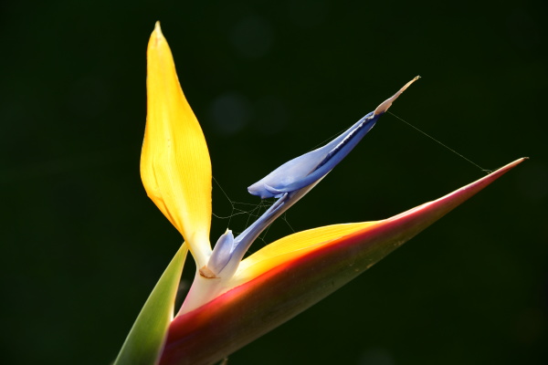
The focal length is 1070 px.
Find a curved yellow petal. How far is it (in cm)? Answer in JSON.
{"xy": [175, 152], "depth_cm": 42.0}
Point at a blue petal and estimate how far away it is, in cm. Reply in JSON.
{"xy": [312, 162], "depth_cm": 41.0}
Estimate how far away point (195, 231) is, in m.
0.43
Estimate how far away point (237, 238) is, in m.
0.42
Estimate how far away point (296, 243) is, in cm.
41.8
